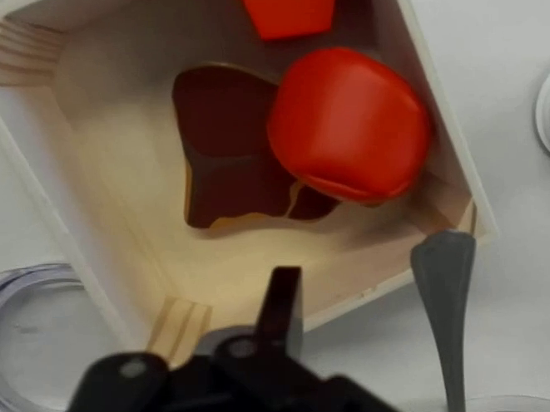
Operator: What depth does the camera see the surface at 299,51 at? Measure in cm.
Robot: 24.4
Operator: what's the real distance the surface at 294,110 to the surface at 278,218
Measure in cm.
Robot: 6.6
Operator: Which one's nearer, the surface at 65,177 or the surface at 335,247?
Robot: surface at 65,177
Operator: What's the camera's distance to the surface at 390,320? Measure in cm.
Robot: 27.4
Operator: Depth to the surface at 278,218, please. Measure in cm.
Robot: 25.8
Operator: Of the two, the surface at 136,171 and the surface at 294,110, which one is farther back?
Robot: surface at 136,171
